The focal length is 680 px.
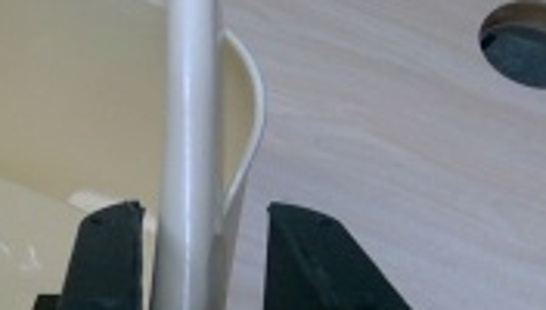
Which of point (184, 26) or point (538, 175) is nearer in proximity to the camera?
point (184, 26)

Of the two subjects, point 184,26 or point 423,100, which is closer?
point 184,26

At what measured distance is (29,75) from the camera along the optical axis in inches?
8.19

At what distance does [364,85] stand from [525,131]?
2.72 inches

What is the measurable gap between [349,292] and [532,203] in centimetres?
23.2

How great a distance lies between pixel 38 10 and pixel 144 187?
85 mm

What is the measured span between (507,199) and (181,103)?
0.221m

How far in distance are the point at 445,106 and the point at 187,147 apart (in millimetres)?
236

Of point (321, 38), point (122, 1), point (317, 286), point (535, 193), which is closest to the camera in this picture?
point (317, 286)

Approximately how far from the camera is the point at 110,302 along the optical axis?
7.3 centimetres

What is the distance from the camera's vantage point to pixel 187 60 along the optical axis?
10.6 centimetres

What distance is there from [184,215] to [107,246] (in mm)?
12

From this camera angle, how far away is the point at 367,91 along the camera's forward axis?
316 millimetres

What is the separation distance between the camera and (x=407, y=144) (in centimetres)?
30.4

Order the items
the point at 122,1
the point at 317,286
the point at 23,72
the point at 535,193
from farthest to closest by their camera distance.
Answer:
the point at 535,193
the point at 23,72
the point at 122,1
the point at 317,286

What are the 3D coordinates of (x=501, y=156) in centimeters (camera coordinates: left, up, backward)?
(-9.3, -0.1, -30.3)

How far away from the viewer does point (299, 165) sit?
11.60 inches

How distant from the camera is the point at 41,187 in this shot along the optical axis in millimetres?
269

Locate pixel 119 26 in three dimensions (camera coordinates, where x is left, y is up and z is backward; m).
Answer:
(0.041, 0.034, -0.178)

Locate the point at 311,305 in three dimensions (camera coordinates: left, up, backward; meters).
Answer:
(-0.004, -0.018, -0.083)

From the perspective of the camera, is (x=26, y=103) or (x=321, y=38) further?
(x=321, y=38)

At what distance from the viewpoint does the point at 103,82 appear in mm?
200

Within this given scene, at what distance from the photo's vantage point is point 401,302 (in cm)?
8.0
